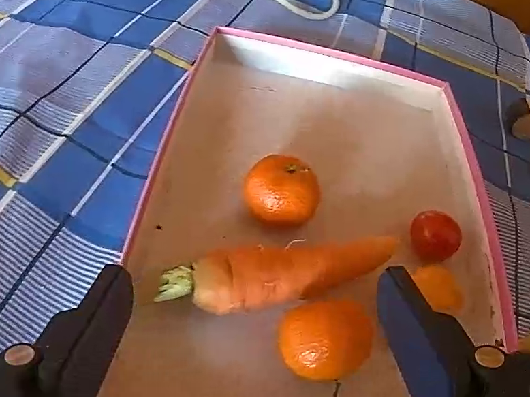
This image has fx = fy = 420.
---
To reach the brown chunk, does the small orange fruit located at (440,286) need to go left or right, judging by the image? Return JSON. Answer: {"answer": "right"}
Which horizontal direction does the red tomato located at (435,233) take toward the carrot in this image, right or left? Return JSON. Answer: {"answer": "left"}
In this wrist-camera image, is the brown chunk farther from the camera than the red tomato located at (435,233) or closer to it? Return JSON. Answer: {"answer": "farther"}
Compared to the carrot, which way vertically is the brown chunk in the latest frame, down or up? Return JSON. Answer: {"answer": "up"}
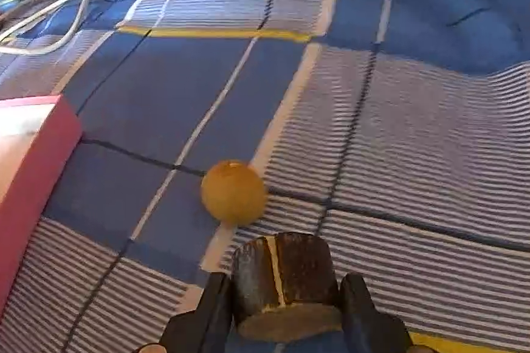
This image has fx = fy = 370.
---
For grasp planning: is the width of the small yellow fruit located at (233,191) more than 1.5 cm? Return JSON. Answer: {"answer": true}
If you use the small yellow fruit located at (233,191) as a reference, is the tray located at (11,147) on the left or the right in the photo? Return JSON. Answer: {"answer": "left"}
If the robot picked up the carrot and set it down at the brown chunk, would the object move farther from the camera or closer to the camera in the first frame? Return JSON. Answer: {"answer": "farther"}
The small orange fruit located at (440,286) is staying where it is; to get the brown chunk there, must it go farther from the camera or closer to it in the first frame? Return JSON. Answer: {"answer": "closer"}
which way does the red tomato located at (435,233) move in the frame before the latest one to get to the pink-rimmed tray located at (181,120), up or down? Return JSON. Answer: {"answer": "up"}
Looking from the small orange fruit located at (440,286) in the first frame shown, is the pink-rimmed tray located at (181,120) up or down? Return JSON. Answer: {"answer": "up"}
